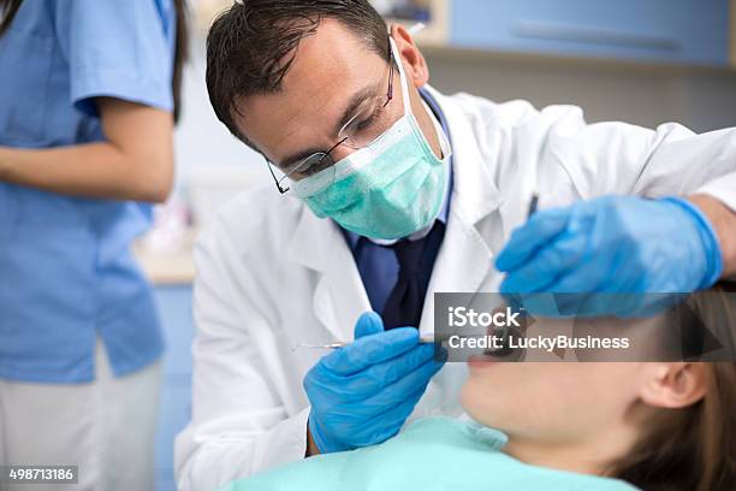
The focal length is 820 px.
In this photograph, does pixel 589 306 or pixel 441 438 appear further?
pixel 441 438

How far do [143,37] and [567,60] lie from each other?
210 centimetres

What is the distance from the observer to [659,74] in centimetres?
335

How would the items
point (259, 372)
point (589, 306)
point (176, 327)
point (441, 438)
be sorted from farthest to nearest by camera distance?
point (176, 327) → point (259, 372) → point (441, 438) → point (589, 306)

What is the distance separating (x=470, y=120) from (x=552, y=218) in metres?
0.65

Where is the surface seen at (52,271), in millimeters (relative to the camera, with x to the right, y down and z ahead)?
(-560, 46, 1449)

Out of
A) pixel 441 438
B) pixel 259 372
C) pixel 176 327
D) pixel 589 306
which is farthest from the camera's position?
pixel 176 327

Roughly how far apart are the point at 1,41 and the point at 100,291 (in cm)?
47

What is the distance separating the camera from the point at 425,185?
48.5 inches

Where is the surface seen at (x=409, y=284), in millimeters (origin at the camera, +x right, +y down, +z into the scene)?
(67, 63, 1325)

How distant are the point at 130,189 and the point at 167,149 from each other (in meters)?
0.10

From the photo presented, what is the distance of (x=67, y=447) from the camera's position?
1.45 metres

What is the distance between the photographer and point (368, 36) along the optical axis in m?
1.20

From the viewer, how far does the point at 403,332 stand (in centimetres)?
104

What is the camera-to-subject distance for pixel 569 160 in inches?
49.1

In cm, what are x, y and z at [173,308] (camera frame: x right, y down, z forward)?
(-62, 20, 262)

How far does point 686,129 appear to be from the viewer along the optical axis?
47.9 inches

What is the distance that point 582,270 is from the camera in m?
0.82

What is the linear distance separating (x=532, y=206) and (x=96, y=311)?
2.71 ft

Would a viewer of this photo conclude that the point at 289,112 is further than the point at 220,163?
No

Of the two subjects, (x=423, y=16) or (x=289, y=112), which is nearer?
(x=289, y=112)

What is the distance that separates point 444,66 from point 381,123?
6.98ft

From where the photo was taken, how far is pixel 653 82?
3342mm
